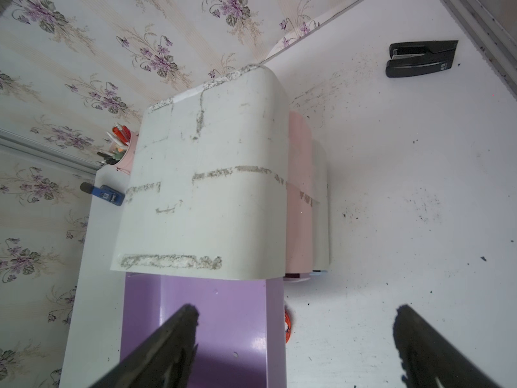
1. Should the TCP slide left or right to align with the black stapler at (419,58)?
right
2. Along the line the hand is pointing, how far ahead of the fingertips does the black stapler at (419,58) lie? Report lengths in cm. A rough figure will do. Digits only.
36
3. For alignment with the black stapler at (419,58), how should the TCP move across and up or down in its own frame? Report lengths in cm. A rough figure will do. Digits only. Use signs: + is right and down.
[21, -11]
